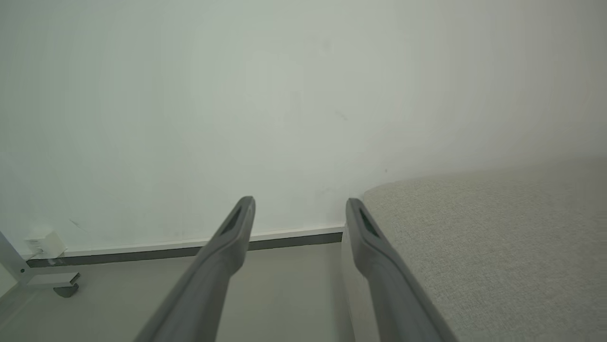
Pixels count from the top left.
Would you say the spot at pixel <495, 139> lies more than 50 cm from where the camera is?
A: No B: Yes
B
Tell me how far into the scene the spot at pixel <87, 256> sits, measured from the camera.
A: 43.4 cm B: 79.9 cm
B
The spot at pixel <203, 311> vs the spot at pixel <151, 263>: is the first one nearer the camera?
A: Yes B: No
A
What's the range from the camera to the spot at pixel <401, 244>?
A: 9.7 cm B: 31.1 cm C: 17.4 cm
B
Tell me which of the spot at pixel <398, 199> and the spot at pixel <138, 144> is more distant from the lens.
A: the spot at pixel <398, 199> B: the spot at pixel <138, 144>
B
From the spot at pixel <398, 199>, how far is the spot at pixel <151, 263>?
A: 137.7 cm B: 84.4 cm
B
